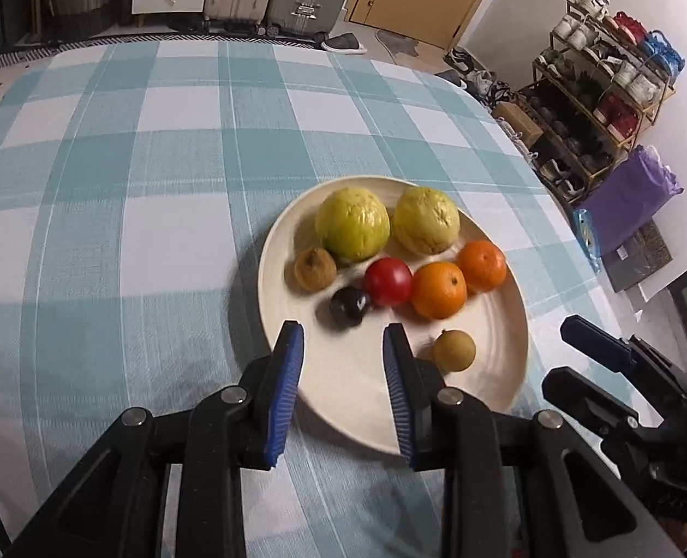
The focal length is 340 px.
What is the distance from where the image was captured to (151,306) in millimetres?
173

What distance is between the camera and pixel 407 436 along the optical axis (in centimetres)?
7.5

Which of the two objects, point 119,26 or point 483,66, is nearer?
point 119,26

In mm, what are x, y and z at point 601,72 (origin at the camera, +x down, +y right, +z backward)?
(-890, 1180, -958)

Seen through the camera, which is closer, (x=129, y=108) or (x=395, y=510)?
(x=395, y=510)

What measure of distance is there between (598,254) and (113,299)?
1.27 m

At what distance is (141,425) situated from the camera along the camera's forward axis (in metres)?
0.07

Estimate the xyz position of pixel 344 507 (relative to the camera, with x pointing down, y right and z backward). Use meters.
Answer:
(0.128, 0.000, -0.155)

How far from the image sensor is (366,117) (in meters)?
0.34

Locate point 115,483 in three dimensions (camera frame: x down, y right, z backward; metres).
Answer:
(0.044, -0.047, -0.048)

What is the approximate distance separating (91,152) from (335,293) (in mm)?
224

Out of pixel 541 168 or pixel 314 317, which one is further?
pixel 541 168

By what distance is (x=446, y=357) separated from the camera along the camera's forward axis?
196 mm

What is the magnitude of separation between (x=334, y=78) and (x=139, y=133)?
24.4 cm

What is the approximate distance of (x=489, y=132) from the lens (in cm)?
43.2

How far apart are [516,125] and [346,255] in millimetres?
1555

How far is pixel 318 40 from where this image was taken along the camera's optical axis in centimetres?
131.3

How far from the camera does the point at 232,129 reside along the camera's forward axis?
26.0cm

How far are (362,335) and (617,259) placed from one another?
1.66 metres

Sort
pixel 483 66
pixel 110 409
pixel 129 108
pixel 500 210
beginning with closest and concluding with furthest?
pixel 110 409, pixel 129 108, pixel 500 210, pixel 483 66

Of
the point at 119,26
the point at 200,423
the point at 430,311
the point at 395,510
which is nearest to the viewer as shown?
the point at 200,423

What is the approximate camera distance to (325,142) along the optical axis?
0.29 metres

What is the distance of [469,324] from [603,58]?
5.328 ft
